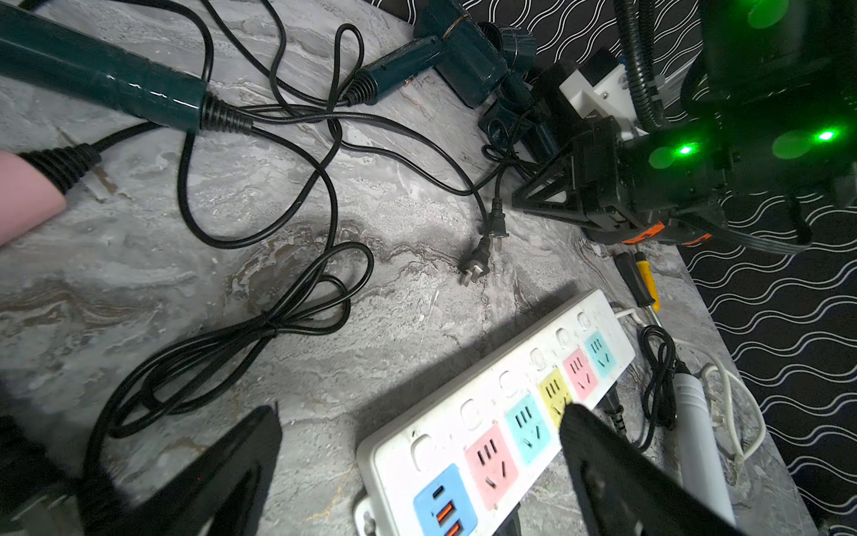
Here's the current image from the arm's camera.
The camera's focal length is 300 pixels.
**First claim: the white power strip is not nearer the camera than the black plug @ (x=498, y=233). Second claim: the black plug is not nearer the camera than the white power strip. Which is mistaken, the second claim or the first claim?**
The first claim.

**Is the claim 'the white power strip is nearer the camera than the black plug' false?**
No.

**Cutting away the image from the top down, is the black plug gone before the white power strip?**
Yes.

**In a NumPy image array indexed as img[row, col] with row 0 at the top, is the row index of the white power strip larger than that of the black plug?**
Yes.

